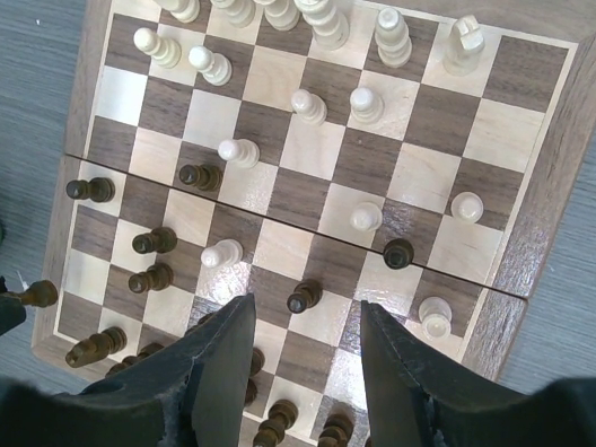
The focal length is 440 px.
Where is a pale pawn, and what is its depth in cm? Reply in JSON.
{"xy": [212, 64], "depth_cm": 22.4}
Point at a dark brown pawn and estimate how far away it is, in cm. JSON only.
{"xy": [161, 239], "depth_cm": 25.2}
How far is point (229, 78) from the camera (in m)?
0.242
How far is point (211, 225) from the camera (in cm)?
25.7
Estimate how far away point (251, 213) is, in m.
0.250
